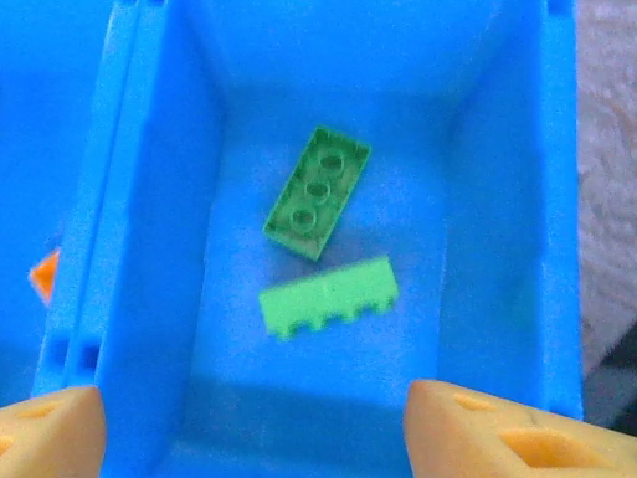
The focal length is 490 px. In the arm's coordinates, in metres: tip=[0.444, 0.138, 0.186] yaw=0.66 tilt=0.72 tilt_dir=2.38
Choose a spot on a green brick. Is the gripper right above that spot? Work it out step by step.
Green brick: at (302, 220)
Going straight down, the gripper lands at: (296, 376)
Offset right in the image ≈ 0.008 m
Offset up in the image ≈ 0.079 m
Image right, in the arm's axes = (cos(yaw), sin(yaw)) = (cos(0.66), sin(0.66)) = (0.790, 0.613)
Image up, in the arm's axes = (-sin(yaw), cos(yaw)) = (-0.613, 0.790)
Move = offset right × image right + offset up × image up = 0.008 × (0.790, 0.613) + 0.079 × (-0.613, 0.790) = (-0.042, 0.067) m
New position = tip + move = (0.444, 0.138) + (-0.042, 0.067) = (0.402, 0.205) m
Length of the move = √((-0.042)² + 0.067²) = 0.079 m
Lined up (within 0.02 m)? 0.079 ≥ 0.02, so no
